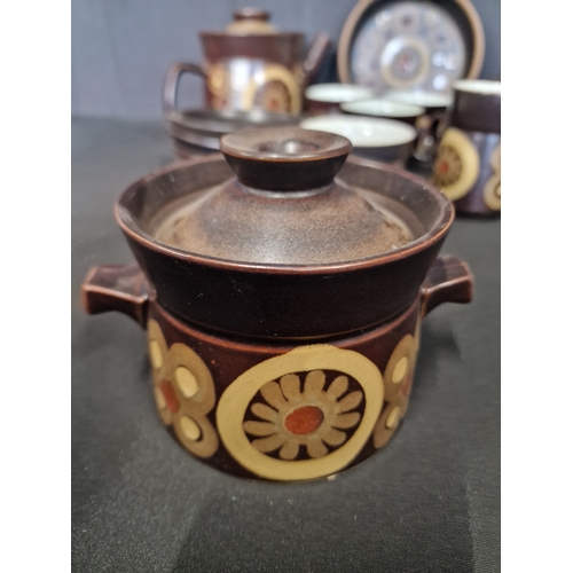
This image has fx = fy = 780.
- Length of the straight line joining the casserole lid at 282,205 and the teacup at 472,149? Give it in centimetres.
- 23.4 cm.
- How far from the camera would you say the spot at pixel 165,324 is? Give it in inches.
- 11.3 in.
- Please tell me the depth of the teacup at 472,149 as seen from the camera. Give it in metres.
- 0.481 m.
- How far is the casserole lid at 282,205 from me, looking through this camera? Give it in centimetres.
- 28.6 cm.
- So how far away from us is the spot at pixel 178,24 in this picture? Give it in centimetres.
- 68.5 cm.
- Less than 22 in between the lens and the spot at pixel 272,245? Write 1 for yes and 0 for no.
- 1
